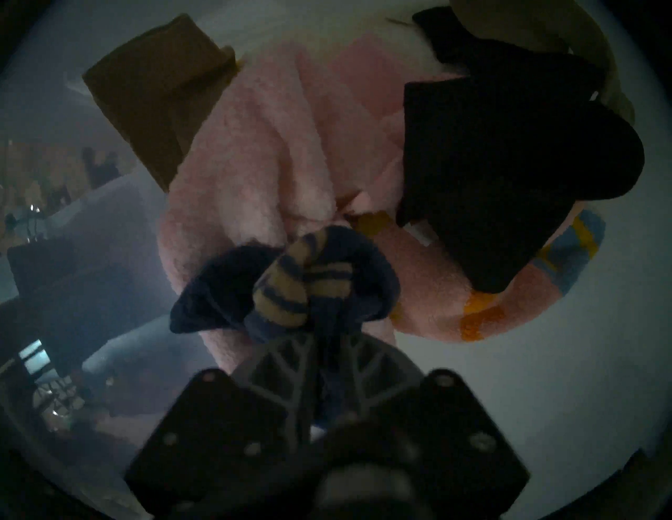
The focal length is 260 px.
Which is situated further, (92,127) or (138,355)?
(138,355)

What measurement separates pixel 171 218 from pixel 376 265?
3.87 inches

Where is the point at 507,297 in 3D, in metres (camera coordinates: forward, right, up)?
(0.167, 0.123, -0.029)

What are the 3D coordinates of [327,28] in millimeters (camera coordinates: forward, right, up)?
(191, -4, 195)

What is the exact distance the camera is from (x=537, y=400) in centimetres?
31.0

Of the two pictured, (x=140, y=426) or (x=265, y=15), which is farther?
(x=140, y=426)

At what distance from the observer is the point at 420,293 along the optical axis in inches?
6.63

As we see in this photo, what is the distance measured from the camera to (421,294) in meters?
0.17

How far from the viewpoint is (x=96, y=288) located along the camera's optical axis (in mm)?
198

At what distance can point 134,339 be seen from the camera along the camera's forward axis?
8.29 inches

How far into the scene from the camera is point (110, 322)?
0.20 m

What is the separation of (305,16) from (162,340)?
30.8cm

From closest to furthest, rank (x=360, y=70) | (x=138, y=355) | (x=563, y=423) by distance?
(x=360, y=70) → (x=138, y=355) → (x=563, y=423)

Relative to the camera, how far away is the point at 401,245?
166 mm

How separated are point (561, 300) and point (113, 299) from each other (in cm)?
49.0

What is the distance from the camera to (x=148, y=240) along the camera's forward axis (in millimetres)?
199

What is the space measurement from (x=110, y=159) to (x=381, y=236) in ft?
0.74

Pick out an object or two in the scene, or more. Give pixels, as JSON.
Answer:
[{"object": "clothing", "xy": [287, 287]}, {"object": "fuzzy pink cloth", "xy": [262, 152]}, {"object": "black garment", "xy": [509, 174]}]
